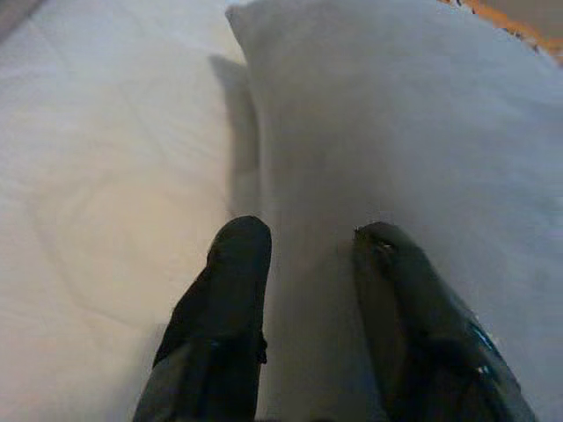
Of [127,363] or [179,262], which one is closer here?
[127,363]

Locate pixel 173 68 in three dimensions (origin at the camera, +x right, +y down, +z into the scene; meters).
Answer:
(-0.100, -0.133, 0.325)

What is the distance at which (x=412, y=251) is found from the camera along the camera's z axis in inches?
3.06

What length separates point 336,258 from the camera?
10.8cm

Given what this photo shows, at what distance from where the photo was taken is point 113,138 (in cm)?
24.9

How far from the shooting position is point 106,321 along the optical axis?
176 mm

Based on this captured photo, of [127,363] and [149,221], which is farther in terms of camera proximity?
[149,221]

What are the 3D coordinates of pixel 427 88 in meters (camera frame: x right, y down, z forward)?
(0.068, -0.059, 0.167)

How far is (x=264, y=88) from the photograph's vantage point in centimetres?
26.0

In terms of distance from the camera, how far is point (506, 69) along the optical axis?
195 mm

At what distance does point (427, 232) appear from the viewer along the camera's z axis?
0.355ft

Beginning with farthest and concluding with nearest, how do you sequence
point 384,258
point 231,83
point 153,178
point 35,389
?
point 231,83, point 153,178, point 35,389, point 384,258

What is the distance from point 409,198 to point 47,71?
0.920ft

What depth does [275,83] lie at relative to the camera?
9.69 inches

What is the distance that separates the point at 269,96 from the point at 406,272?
20.3cm

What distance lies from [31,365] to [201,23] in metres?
0.366

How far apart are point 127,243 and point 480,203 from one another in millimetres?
178

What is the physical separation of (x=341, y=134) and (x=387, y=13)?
0.120m

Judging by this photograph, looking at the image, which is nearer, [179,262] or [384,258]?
[384,258]

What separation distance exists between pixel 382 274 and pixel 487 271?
0.145 ft

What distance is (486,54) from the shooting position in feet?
0.664

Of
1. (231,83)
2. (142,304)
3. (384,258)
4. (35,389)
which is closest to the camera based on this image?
(384,258)

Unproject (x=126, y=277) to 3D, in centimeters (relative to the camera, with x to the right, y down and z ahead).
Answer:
(-8.5, 3.4, 19.3)
